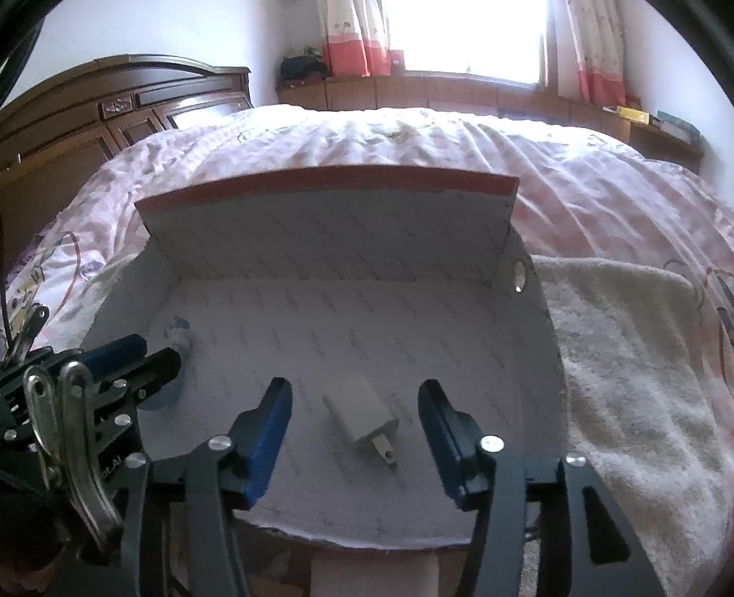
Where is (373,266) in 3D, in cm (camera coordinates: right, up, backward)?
(0.5, 2.2, -20.6)

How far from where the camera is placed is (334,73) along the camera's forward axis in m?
1.857

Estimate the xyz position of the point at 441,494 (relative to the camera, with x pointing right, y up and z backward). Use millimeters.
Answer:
(37, -92, -116)

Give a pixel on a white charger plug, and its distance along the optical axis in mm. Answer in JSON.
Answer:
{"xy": [362, 412], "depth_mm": 126}

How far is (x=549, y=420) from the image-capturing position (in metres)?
0.098

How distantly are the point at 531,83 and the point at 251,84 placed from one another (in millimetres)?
2284

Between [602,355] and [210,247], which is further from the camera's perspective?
[210,247]

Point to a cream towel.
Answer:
(634, 365)

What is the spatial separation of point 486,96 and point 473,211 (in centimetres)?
225.5

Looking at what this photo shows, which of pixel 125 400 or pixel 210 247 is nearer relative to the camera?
pixel 125 400

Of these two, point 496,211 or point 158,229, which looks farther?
point 158,229

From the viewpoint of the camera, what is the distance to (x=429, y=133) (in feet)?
1.322

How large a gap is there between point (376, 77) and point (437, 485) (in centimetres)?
239.3

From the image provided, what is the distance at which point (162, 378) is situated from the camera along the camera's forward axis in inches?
5.01

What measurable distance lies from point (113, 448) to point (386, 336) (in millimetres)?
156

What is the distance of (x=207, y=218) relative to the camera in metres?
0.189

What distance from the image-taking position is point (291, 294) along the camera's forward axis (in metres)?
0.215

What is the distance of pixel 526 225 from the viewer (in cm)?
25.9

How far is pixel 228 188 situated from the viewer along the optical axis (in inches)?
6.68
